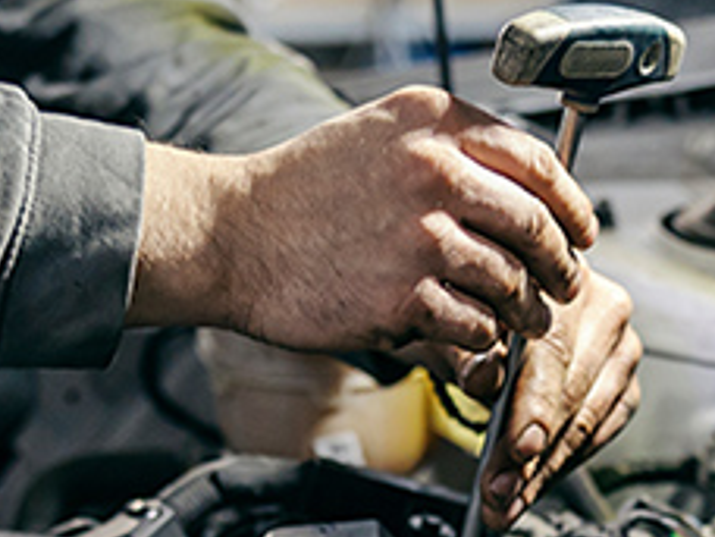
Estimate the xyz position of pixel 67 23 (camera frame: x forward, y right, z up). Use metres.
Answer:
(1.54, -0.28, 0.24)

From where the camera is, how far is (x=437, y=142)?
84cm

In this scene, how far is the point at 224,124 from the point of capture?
54.6 inches

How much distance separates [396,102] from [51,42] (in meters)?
0.75

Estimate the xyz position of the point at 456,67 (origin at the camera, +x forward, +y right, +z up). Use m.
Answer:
(2.00, 0.13, 0.26)

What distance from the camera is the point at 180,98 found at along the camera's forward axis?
4.84 ft

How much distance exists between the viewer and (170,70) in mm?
1494

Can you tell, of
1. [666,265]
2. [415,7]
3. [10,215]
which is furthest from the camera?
[415,7]

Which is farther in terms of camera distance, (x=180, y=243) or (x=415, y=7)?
(x=415, y=7)

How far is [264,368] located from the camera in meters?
1.38

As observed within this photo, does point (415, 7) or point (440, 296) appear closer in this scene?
point (440, 296)

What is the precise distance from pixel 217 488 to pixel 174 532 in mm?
50

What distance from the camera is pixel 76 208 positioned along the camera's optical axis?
82cm

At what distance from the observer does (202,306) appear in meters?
0.86

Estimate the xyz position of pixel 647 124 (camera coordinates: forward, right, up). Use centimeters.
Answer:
(173, 33, 16)

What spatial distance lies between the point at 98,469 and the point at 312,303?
0.80 metres

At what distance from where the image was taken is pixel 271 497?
107 centimetres

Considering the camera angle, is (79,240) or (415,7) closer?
(79,240)

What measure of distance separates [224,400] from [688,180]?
555 millimetres

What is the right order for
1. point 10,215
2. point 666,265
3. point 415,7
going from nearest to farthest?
point 10,215 → point 666,265 → point 415,7

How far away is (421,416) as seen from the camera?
140 cm

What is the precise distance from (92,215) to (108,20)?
2.47 ft

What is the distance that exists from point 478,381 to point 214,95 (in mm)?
533
